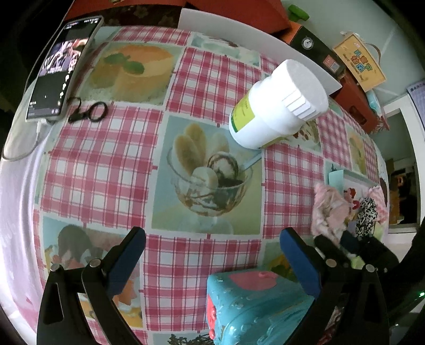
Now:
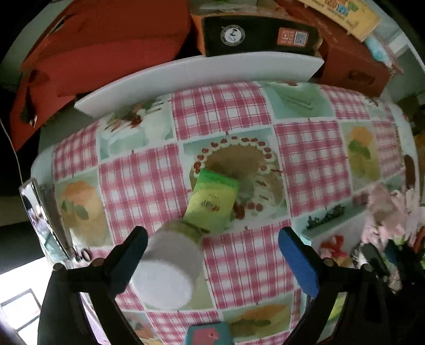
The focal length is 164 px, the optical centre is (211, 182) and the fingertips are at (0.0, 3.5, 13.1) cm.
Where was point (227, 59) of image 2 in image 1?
[296, 53]
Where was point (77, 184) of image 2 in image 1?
[149, 47]
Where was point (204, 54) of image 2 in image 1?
[288, 43]
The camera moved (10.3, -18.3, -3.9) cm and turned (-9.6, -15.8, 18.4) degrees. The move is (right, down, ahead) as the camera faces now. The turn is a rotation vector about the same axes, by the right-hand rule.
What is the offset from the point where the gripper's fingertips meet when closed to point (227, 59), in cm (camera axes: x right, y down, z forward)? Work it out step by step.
Same point in image 1: (296, 53)
Lens distortion: too large to triangulate
Depth by eye ~ 16.6 cm
Right of the camera ~ 2.1 cm
Down from the camera ~ -15.9 cm
From the fingertips = (right, down, depth) - fingertips = (2.1, -15.9, 16.6) - (0.0, 3.5, 13.1) = (2.1, -19.4, 3.5) cm
Would closing now pinch that exact spot? no
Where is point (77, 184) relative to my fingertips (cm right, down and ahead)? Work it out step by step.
Same point in image 1: (149, 47)
Lens distortion: too large to triangulate
Depth by eye ~ 19.0 cm
Right of the camera ~ -20.7 cm
Down from the camera ~ 0.2 cm
From the fingertips = (right, down, depth) - fingertips = (-20.7, 0.2, 19.0) - (0.0, 3.5, 13.1) = (-20.7, -3.3, 5.9) cm
Would closing now pinch that exact spot? no
